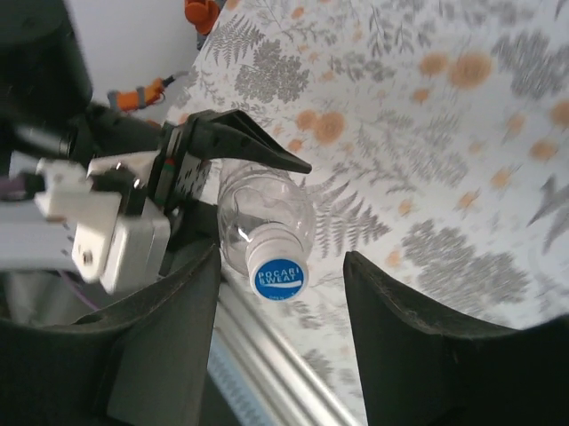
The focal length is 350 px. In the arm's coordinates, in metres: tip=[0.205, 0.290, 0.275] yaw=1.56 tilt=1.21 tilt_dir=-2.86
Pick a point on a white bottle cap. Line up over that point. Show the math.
White bottle cap: at (276, 257)
Where the gripper would land: (439, 281)
Error right in the image ≈ -0.015 m
Error up in the image ≈ 0.002 m
Image right, in the arm's axes = (cos(yaw), sin(yaw)) = (cos(1.56), sin(1.56)) = (0.011, 1.000)
Image up, in the arm's axes = (-sin(yaw), cos(yaw)) = (-1.000, 0.011)
Move = error right · image right + error up · image up = -0.015 · (0.011, 1.000) + 0.002 · (-1.000, 0.011) = (-0.002, -0.015) m
Target = tip + move = (0.205, 0.290) + (-0.002, -0.015) = (0.203, 0.275) m
Length of the move = √((-0.002)² + (-0.015)²) = 0.015 m
Lined up before moving (within 0.02 m)? 0.015 < 0.02, so yes
